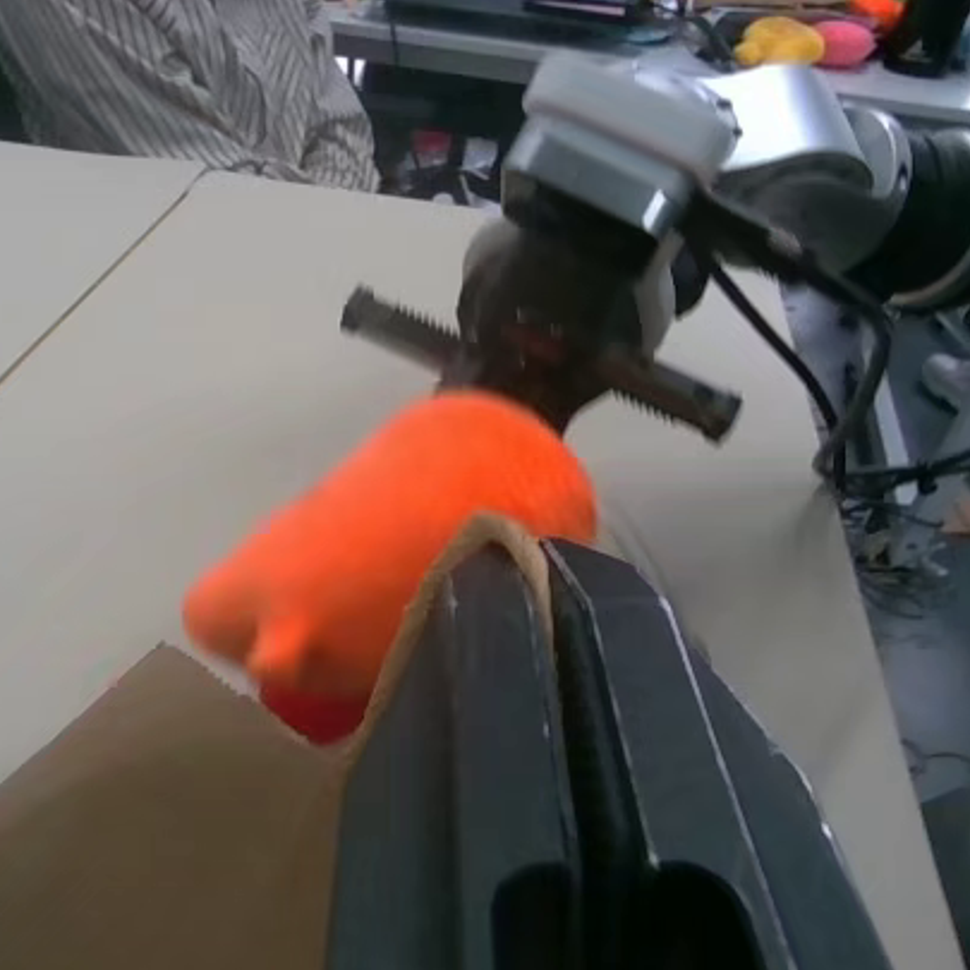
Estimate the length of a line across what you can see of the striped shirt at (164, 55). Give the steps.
Actual size: about 36.2 cm
Edge pixels: (1, 55), (331, 55)
Apparent size = 331 - 1 = 330 px
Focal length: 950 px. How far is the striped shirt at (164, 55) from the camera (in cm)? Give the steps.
Distance = focal length * actual size / apparent size = 950 * 36.2 / 330 = 104.2 cm
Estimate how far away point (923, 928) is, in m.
0.28
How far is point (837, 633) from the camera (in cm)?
37.5
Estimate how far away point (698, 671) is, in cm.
6.9
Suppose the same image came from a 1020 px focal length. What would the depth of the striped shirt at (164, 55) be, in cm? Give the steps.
Distance = focal length * actual size / apparent size = 1020 * 36.2 / 330 = 111.9 cm
